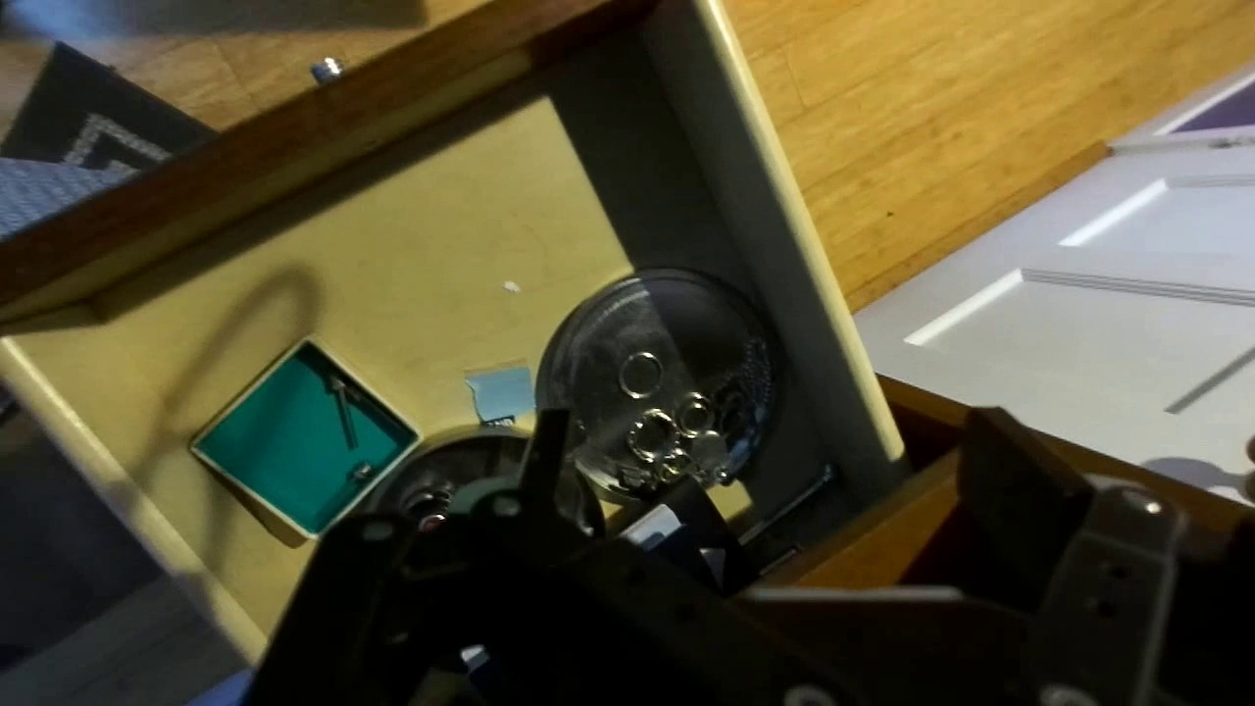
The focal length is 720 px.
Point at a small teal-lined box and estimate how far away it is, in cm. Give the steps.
Pixel: (276, 444)
Endpoints: (246, 389), (363, 495)
Size in pixels = sqrt((363 - 246)**2 + (495 - 389)**2) = 158 px
Real size ~ 7.2 cm
Depth = focal length * real size / size in pixels = 720 * 7.2 / 158 = 32.8 cm
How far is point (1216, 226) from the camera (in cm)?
123.3
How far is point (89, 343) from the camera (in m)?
0.29
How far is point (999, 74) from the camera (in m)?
1.56
